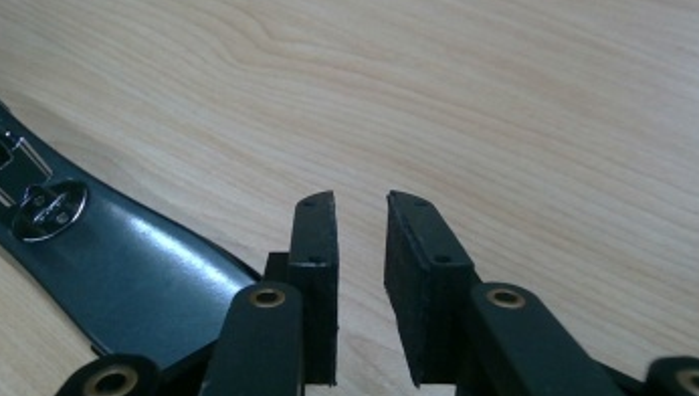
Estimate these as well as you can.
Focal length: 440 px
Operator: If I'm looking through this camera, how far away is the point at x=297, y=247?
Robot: Approx. 81 millimetres
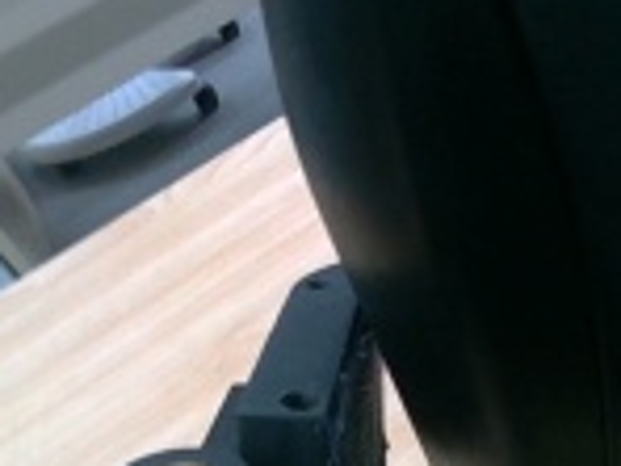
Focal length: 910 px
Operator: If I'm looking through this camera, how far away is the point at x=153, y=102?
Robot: Approx. 2019 millimetres
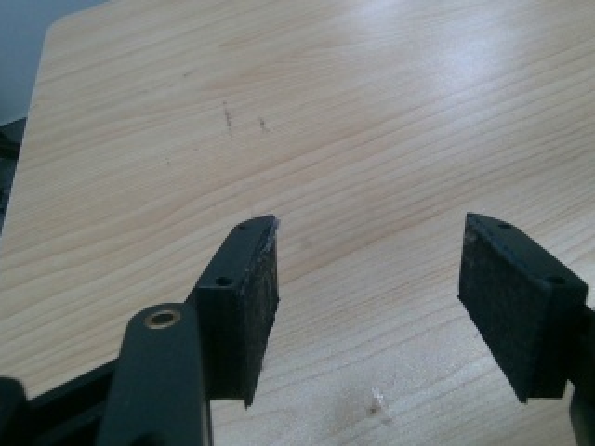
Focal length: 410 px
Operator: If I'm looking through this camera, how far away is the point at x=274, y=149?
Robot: Approx. 244 millimetres
